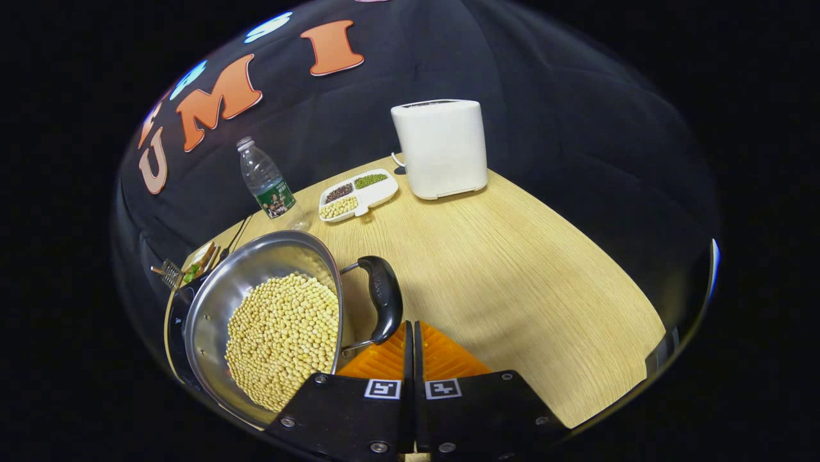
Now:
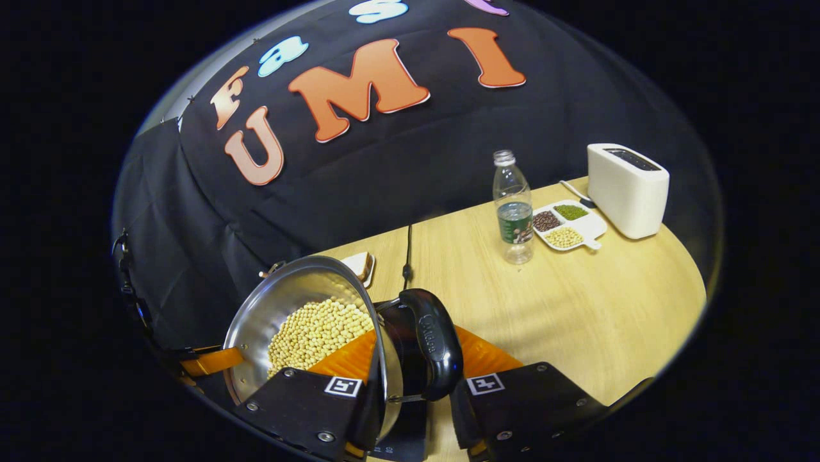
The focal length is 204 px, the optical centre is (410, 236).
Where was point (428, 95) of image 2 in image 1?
[260, 96]
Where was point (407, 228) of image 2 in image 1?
[247, 219]
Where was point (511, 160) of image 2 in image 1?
[248, 143]
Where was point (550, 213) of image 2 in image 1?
[349, 186]
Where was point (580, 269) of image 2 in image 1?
[342, 240]
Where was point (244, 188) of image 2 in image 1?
[147, 197]
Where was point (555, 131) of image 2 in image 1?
[392, 104]
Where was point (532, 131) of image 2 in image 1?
[362, 107]
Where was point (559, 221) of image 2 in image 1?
[350, 191]
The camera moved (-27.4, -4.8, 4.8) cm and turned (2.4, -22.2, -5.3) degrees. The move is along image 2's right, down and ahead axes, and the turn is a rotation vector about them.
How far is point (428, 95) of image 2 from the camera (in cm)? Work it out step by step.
Same point in image 1: (260, 96)
Lens distortion: too large to triangulate
Depth ≈ 41.5 cm
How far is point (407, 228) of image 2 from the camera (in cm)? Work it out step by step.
Same point in image 1: (247, 219)
Lens distortion: too large to triangulate
Depth ≈ 60.0 cm
